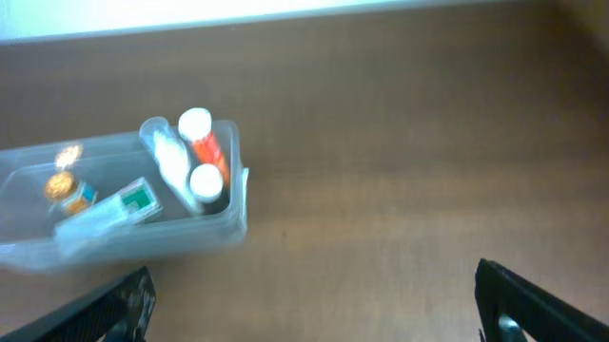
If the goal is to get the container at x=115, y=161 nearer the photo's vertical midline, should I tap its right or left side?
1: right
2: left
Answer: 2
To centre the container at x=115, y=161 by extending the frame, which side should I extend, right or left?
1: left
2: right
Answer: 1
